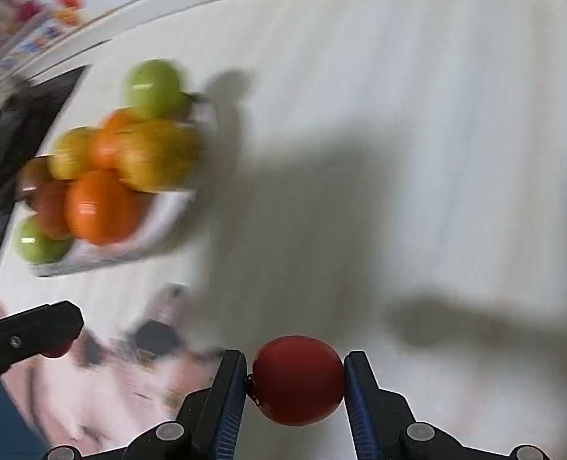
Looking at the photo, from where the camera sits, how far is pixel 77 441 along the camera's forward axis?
264 millimetres

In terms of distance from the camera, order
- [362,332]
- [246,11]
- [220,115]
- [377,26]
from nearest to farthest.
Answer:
[362,332], [377,26], [220,115], [246,11]

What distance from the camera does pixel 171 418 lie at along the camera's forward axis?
0.227 meters

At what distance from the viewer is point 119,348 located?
0.272 metres

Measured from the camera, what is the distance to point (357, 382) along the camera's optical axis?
9.1 cm

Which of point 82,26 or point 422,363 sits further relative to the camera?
point 82,26

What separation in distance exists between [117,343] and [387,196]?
23.7cm

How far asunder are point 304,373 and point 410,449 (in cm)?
4.6

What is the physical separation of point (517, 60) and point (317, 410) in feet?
0.837

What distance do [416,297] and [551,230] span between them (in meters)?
0.087

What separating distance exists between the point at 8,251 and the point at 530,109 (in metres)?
0.645

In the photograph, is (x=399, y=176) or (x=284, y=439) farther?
(x=399, y=176)

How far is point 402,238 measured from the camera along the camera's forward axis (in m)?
0.201

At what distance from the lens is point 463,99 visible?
0.698ft

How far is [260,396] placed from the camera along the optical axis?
0.342ft

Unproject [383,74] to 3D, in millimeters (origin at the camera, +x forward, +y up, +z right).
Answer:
(247, 115, 71)

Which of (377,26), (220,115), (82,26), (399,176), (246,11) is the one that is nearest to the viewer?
(399,176)

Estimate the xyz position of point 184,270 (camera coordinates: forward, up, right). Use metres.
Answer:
(0.265, -0.029, -0.073)

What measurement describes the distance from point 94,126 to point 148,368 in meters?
0.333

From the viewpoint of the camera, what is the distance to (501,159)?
18.9cm

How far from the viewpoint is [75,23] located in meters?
0.534

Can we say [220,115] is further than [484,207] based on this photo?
Yes

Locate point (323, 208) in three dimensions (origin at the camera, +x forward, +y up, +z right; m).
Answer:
(0.231, 0.014, 0.025)
